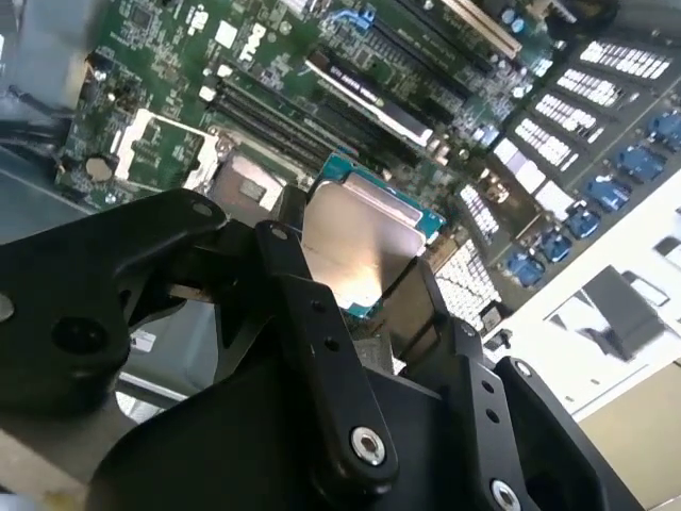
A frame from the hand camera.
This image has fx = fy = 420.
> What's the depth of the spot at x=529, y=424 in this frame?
10.0 cm
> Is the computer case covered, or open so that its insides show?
Open, with its insides showing
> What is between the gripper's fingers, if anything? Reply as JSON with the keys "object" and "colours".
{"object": "flat computer chip with a metal cover", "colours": ["silver", "green"]}
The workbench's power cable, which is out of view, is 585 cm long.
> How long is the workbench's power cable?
The workbench's power cable is 585 cm long.
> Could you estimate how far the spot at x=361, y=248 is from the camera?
14.2 cm
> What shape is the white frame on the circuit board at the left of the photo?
Roughly square
